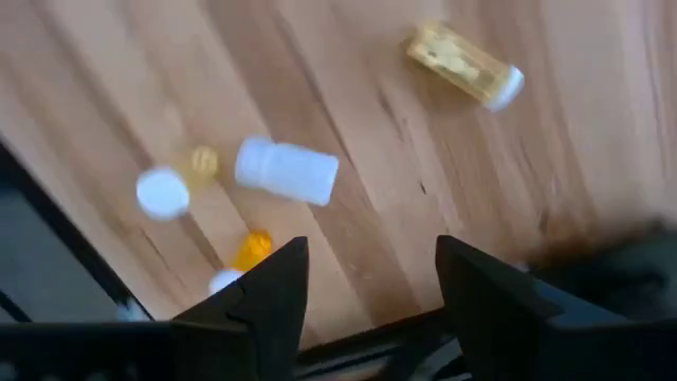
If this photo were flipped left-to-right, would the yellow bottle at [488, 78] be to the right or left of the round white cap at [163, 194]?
left
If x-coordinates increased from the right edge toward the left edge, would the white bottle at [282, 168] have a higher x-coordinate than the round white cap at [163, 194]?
no
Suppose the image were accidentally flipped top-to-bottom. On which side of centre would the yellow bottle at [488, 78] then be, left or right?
right
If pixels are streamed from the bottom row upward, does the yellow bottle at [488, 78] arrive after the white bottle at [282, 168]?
yes
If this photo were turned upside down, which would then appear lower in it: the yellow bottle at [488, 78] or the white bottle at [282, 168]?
the yellow bottle
